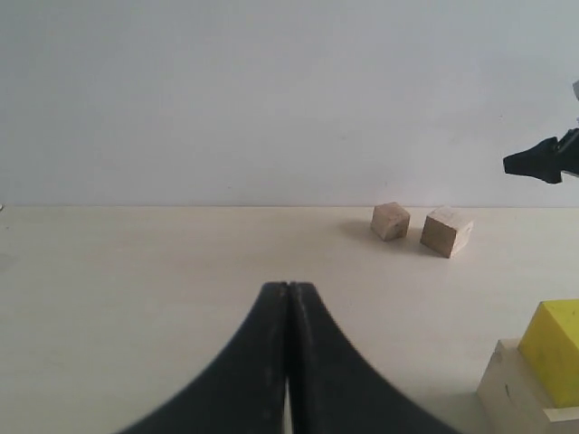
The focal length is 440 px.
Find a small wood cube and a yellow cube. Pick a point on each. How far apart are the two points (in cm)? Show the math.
Small wood cube: pixel (391, 219), depth ≈ 65.0 cm
Yellow cube: pixel (549, 343), depth ≈ 36.0 cm
Gap across the image ≈ 10.3 cm
Depth gap = 65.0 − 36.0 = 29.0 cm
Total distance = √(gap across the image² + depth gap²) = √(10.3² + 29.0²) = 30.8 cm
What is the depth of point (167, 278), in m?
0.574
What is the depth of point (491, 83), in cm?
64.7
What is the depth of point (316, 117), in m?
0.656
